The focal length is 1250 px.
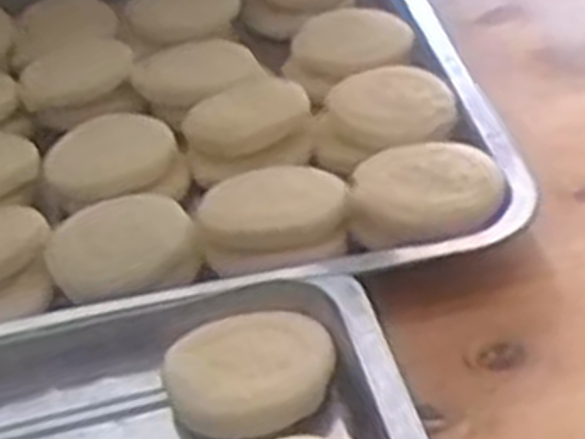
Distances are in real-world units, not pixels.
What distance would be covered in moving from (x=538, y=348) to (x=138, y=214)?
0.647ft

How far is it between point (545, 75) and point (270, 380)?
0.314 m

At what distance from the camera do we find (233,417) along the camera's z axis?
487 millimetres

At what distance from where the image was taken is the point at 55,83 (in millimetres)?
731

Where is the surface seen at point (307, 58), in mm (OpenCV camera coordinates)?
(8, -89, 704)

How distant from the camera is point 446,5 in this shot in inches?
31.45

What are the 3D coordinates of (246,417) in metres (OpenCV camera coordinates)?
(-0.018, 0.078, 0.486)

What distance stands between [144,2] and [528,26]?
0.235 m

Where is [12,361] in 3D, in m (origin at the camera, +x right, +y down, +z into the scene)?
(-0.122, 0.062, 0.536)

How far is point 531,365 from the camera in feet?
1.772

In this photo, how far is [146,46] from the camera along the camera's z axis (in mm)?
750

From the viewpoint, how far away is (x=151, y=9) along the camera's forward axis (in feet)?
2.538

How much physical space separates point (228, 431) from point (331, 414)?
0.043 m

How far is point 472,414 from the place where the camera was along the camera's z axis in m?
0.518

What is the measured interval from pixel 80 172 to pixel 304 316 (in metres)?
0.170

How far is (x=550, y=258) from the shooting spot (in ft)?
1.956

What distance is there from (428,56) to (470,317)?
0.191 m

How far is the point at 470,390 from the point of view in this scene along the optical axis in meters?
0.529
